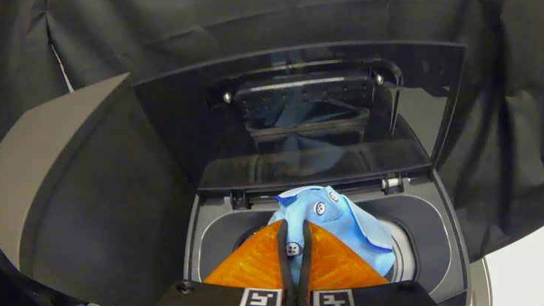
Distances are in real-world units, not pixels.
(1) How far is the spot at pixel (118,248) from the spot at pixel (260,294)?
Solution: About 22.1 cm.
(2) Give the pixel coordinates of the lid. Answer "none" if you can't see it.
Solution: (331,102)
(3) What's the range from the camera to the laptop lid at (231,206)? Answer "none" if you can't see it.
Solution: none
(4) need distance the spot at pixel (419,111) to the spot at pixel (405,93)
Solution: About 3.7 cm.
